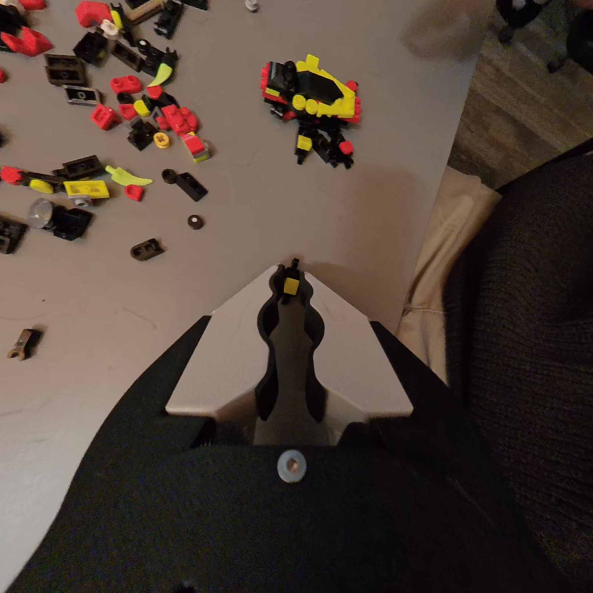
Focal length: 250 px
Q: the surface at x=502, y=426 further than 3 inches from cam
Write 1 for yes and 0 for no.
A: 1
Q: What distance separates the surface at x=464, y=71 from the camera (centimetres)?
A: 21.8
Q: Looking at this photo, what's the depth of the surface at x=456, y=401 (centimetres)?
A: 6.8
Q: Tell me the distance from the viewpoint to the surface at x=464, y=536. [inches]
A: 1.6
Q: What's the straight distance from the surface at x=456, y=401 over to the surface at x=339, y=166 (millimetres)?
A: 161
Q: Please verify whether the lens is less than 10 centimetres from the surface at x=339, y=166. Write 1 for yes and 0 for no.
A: 0
